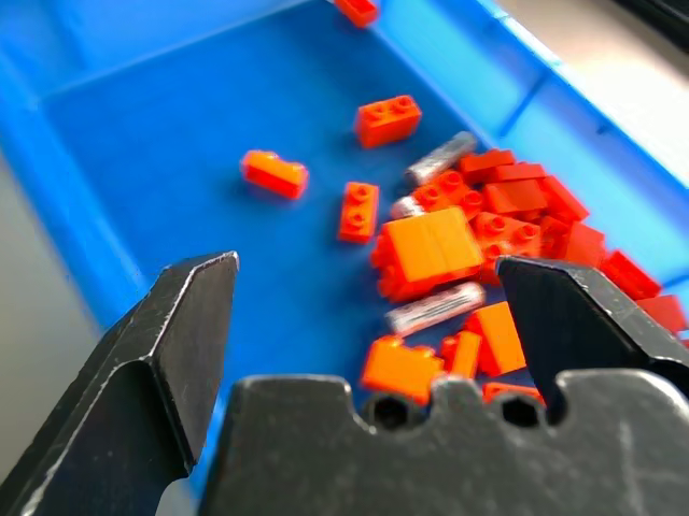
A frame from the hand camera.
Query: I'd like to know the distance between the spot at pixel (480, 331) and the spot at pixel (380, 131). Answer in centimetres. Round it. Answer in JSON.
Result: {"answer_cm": 11}
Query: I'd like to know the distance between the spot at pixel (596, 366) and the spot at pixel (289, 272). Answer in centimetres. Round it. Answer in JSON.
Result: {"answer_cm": 15}
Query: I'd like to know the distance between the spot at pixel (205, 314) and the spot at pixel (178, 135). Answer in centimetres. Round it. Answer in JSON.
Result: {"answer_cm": 17}
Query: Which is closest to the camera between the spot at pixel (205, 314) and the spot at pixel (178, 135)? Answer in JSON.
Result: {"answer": "spot at pixel (205, 314)"}
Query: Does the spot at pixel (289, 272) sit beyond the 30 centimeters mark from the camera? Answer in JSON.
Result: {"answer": false}
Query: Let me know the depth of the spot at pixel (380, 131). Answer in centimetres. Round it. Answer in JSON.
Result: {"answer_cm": 22}
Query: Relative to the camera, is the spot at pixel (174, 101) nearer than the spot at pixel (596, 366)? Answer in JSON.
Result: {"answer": false}
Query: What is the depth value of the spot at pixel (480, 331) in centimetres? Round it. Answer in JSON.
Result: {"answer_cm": 18}
